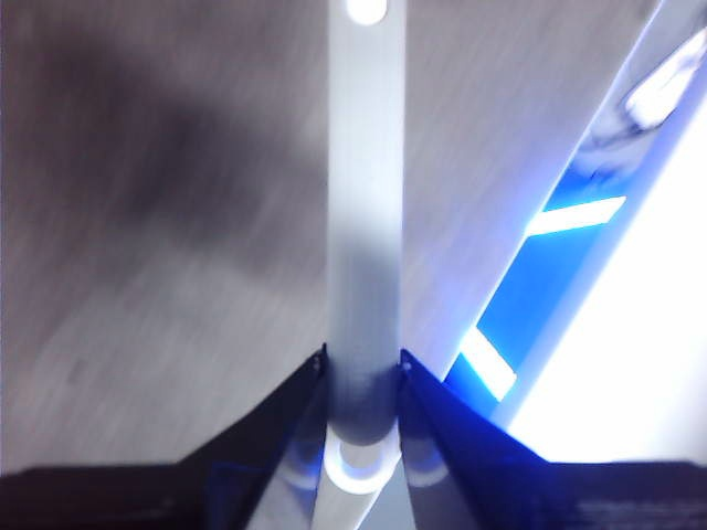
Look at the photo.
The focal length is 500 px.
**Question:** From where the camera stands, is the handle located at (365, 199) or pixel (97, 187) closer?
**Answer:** The handle located at (365, 199) is nearer.

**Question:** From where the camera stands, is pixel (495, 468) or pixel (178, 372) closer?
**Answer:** Pixel (495, 468) is nearer.

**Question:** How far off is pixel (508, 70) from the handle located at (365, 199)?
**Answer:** Estimated: 16.1 centimetres.

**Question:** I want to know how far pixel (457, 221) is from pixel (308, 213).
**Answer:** Around 7.0 centimetres, point to point.

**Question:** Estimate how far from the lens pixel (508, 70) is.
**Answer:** About 23.3 centimetres.

